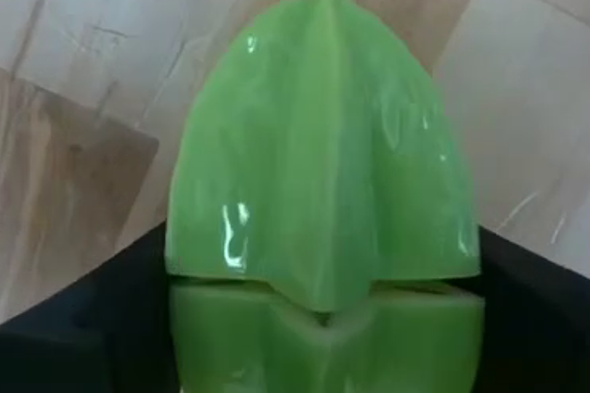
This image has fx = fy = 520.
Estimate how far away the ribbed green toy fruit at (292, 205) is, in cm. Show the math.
True size ≈ 4.5 cm
Endpoints: (170, 207), (469, 204)
Size in pixels = √((469 − 170)² + (207 − 204)²) = 299 px
Depth = focal length × true size ÷ size in pixels = 520 × 4.5 ÷ 299 = 7.8 cm
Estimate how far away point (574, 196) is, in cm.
11.0
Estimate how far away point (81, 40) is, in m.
0.10
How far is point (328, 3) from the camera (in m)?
0.08
